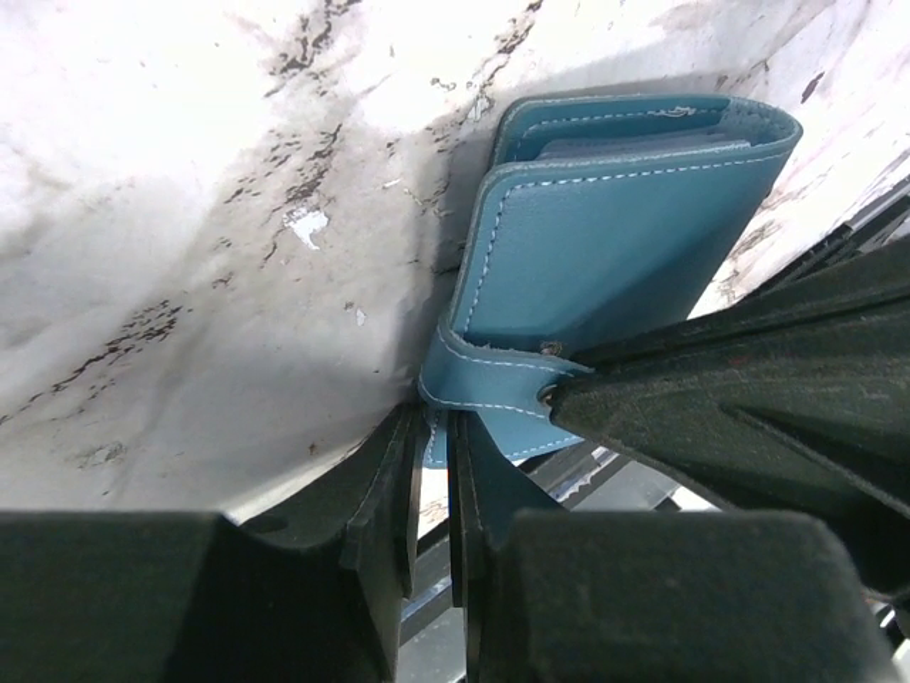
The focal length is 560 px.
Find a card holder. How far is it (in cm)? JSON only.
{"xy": [614, 205], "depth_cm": 10.3}
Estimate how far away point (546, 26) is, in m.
0.091
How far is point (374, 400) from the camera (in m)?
0.137
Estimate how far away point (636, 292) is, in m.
0.129
